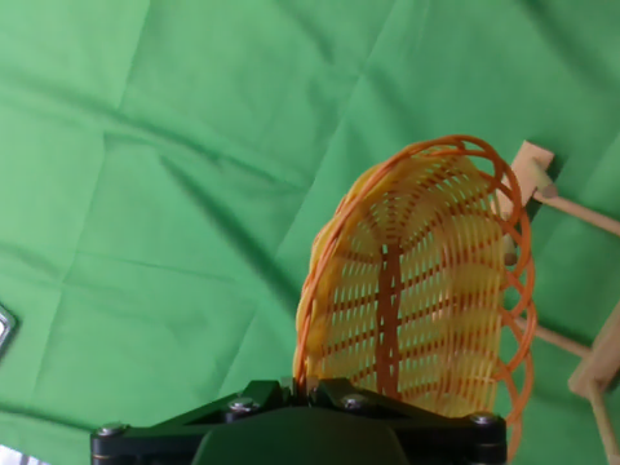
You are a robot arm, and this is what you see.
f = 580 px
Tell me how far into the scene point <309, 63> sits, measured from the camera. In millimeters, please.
446 millimeters
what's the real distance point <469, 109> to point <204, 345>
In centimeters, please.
31.3 centimeters
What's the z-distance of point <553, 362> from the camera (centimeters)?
45.5 centimeters
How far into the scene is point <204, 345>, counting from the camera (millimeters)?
544 millimeters
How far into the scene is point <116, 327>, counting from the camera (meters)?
0.567 meters
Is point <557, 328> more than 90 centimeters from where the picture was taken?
nope
